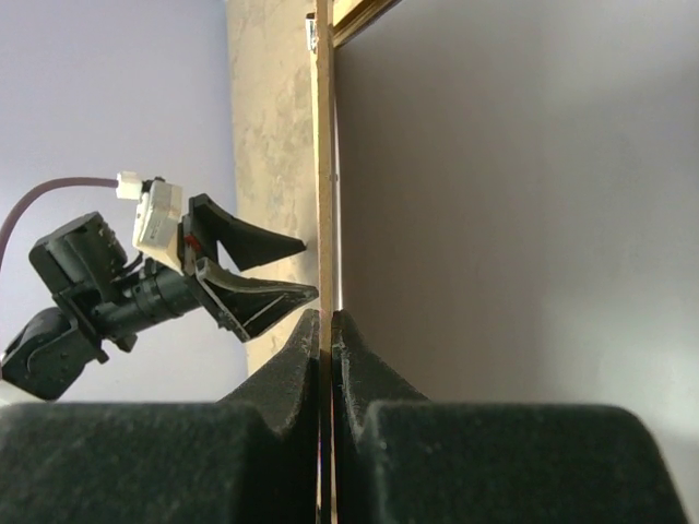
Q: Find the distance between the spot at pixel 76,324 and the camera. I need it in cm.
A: 40.8 centimeters
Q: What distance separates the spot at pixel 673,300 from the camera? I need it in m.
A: 0.171 meters
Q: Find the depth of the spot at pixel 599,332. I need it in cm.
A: 19.9 centimeters
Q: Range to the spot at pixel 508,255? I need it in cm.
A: 24.2 centimeters
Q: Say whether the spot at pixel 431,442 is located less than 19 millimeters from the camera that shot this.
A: No
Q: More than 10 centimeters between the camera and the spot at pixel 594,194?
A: Yes
